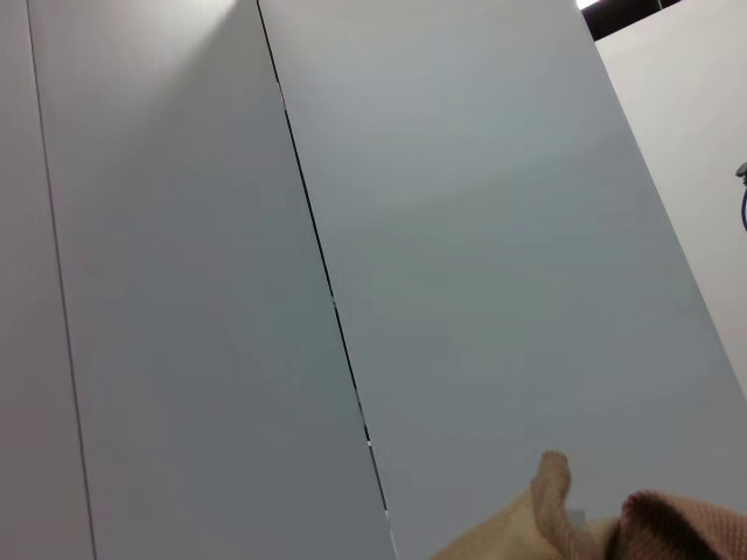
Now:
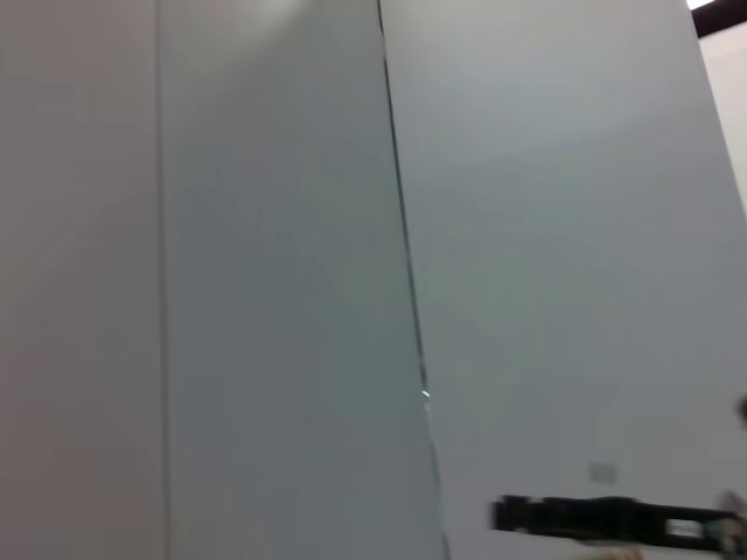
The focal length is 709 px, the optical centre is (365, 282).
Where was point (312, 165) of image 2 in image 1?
[206, 194]
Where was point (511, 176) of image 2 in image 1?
[418, 189]
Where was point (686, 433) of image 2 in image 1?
[626, 440]
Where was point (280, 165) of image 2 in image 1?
[171, 198]
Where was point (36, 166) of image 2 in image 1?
out of view
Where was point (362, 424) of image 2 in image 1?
[293, 481]
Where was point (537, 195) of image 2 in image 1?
[447, 207]
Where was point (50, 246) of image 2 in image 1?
out of view
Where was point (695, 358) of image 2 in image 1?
[625, 363]
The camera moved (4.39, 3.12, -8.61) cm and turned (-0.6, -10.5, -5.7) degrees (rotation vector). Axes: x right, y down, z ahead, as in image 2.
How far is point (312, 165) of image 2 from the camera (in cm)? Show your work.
In image 1: (206, 194)
Lens distortion: small
Without the rotation = (206, 194) rotated by (0.6, 10.5, 5.7) degrees = (348, 180)
Parallax in x = 348 - 312 = 36 px
Pixels from centre = 348 - 365 = -17 px
Depth = (focal length × move right - pixels from centre × move ahead) / parallax = (709 × 4.39 - (-17) × (-8.61)) / 36 = (3112.51 - 146.37) / 36 = 2966.14 / 36 = 82.4 cm
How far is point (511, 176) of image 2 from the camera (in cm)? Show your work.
In image 1: (418, 189)
Lens distortion: small
Without the rotation = (418, 189) rotated by (0.6, 10.5, 5.7) degrees = (562, 191)
Parallax in x = 562 - 511 = 51 px
Pixels from centre = 562 - 365 = 197 px
Depth = (focal length × move right - pixels from centre × move ahead) / parallax = (709 × 4.39 - 197 × (-8.61)) / 51 = (3112.51 - (-1696.17)) / 51 = 4808.68 / 51 = 94.3 cm
